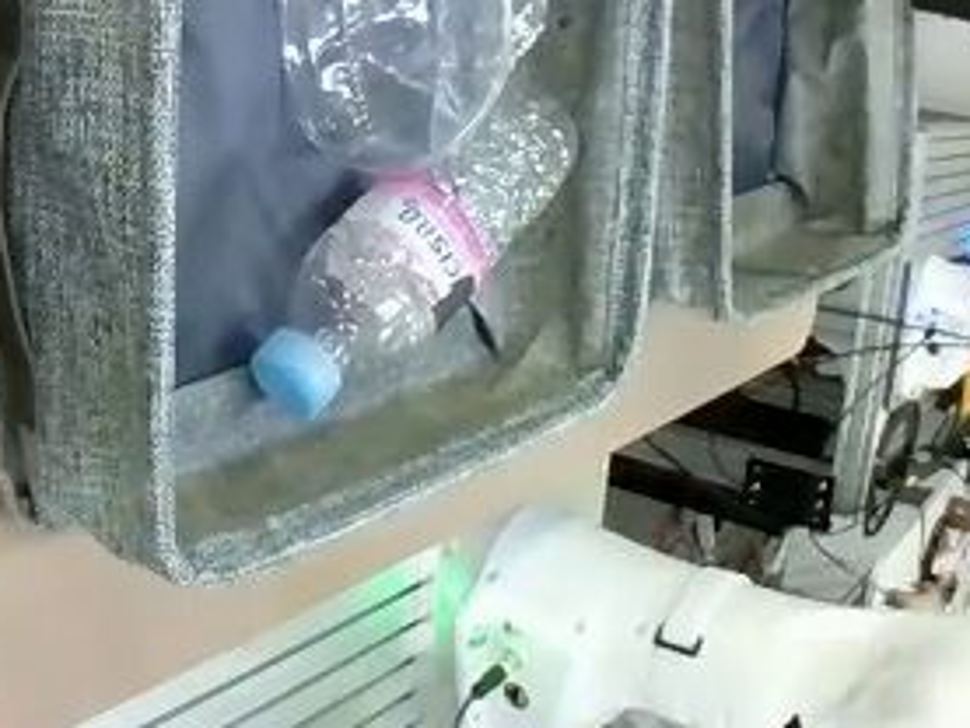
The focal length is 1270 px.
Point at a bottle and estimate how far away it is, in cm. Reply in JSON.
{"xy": [404, 260], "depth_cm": 45.3}
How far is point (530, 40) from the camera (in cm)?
48.9
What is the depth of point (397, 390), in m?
0.528
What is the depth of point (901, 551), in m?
1.844
